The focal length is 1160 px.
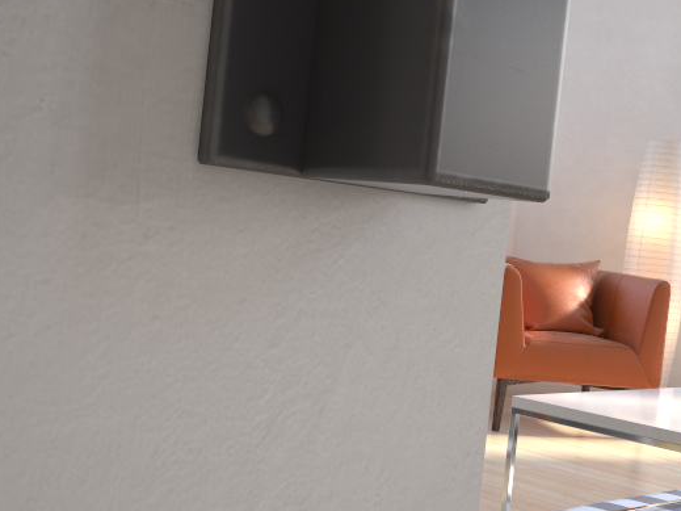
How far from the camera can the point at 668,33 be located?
6716 millimetres

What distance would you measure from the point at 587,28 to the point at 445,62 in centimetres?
671

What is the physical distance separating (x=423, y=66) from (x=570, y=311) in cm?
560

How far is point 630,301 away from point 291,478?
18.3 ft

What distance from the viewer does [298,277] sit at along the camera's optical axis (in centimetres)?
35

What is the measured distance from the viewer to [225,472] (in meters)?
0.34

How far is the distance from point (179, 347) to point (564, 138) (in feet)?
21.7

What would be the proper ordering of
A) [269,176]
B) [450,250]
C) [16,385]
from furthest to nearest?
[450,250]
[269,176]
[16,385]

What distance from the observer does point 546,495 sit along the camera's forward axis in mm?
4165

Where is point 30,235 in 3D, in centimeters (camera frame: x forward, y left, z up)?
(29, 8, 0)

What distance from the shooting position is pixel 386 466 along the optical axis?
0.38 metres

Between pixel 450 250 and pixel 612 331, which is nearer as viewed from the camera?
pixel 450 250

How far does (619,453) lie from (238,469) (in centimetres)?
508

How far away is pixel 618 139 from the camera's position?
6744mm

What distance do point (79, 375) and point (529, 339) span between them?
17.3 ft

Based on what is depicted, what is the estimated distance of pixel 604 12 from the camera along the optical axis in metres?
6.73

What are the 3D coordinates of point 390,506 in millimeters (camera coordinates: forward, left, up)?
(386, -17, -83)

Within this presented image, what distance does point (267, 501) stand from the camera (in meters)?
0.35

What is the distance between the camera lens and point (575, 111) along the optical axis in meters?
6.75

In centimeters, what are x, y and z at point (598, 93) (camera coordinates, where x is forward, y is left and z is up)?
(674, -152, 95)

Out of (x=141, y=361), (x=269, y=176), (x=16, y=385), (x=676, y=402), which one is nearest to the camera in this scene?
(x=16, y=385)

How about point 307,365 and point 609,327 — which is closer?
point 307,365

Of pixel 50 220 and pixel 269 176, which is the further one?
pixel 269 176
